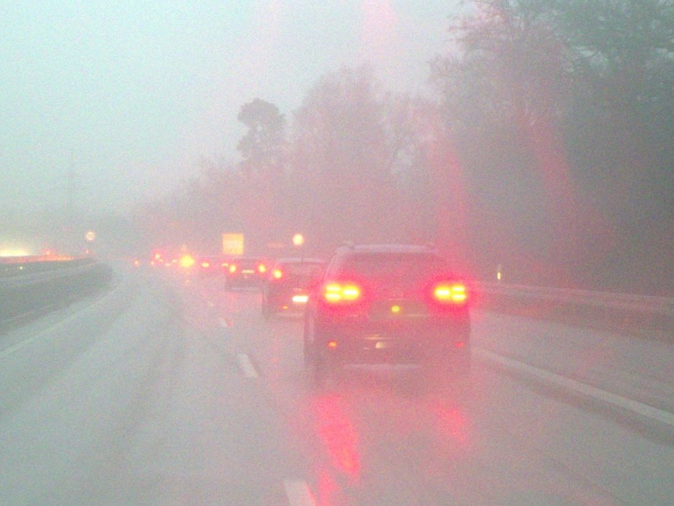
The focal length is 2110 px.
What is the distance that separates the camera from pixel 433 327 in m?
23.4

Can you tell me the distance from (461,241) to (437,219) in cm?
39

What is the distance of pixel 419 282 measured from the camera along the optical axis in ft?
77.0

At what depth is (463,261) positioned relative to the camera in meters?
23.5

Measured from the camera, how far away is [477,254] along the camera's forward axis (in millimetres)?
23507

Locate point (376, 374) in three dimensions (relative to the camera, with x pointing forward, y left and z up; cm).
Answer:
(2337, -45, -134)

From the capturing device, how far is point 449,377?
2346cm

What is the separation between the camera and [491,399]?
23412 mm

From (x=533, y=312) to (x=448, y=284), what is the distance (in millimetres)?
992

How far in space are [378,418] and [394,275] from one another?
1586 mm

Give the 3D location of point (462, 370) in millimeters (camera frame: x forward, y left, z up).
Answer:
(23379, -1398, -1293)

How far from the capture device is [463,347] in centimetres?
2340

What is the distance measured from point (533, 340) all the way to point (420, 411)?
1.48 m

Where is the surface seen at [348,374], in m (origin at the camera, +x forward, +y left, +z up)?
(23.42, -0.13, -1.34)

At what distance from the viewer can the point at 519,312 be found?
2349 centimetres

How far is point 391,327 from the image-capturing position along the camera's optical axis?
23457 millimetres

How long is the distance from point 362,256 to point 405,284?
22.8 inches

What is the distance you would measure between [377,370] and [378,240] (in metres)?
1.46
